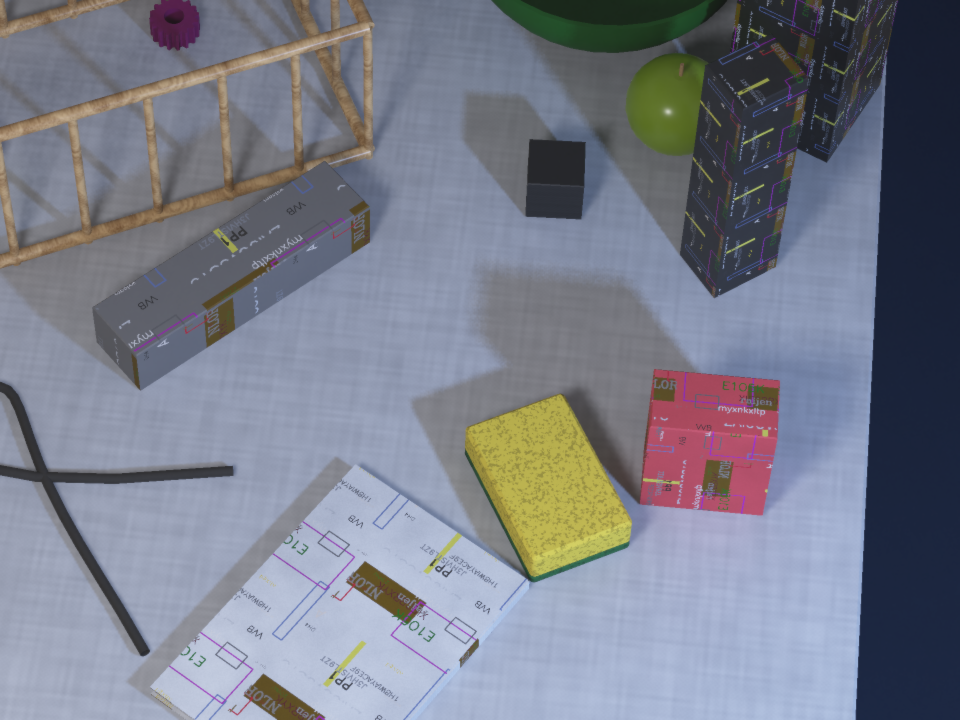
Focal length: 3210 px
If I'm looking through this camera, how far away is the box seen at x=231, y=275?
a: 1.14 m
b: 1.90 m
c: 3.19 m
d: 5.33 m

b

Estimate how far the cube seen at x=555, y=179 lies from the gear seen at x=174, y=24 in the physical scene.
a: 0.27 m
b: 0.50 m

a

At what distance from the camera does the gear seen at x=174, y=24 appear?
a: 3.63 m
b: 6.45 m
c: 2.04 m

c

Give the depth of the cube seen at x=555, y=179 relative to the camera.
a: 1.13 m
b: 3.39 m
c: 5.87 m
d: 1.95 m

d

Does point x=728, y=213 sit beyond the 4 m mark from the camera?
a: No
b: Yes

a

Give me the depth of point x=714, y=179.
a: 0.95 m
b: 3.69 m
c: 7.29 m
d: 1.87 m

d

